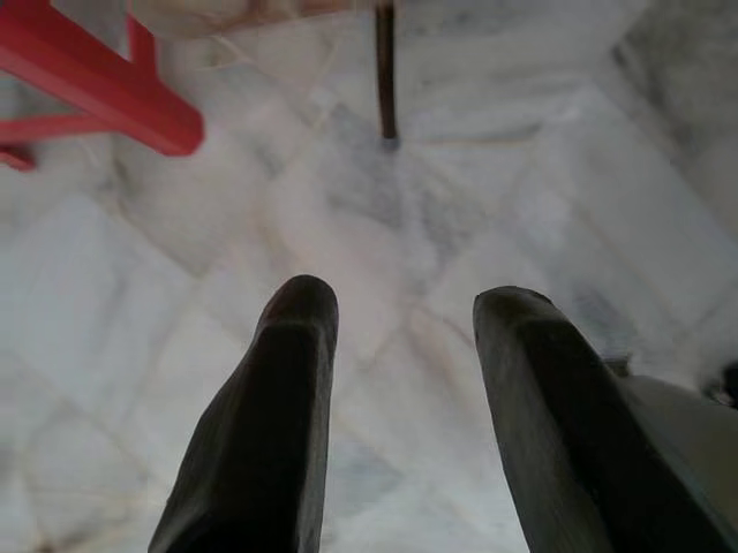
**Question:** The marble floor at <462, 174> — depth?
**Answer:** About 63.0 centimetres

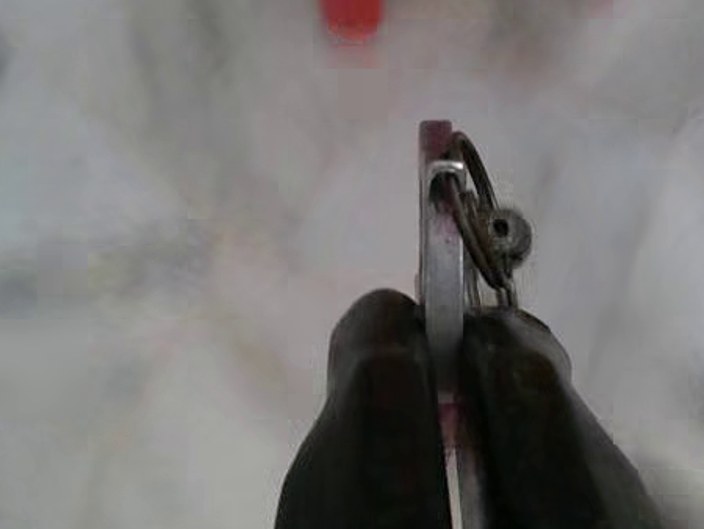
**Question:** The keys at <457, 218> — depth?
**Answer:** About 8.7 centimetres

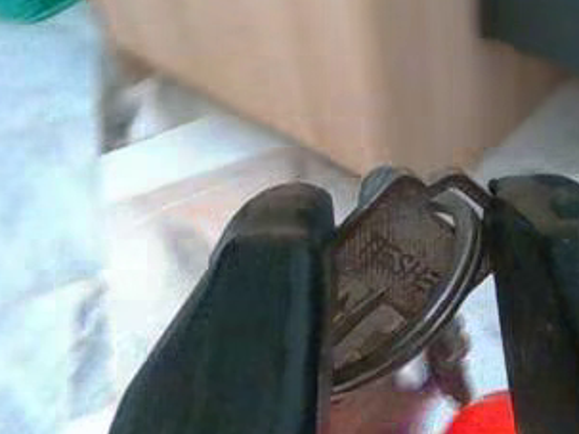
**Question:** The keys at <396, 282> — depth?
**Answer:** About 10.3 centimetres

